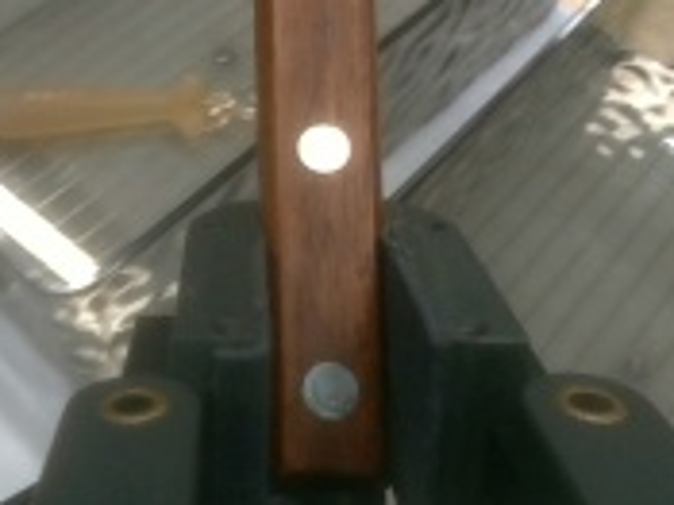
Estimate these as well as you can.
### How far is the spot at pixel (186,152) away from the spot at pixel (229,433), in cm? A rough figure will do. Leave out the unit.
24

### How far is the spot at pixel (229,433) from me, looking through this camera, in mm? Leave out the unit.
75

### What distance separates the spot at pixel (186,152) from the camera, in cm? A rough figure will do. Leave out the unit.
30

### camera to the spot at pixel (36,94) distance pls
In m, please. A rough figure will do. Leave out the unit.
0.28

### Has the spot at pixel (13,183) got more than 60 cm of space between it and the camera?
No

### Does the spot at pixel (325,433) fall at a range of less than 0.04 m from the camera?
No

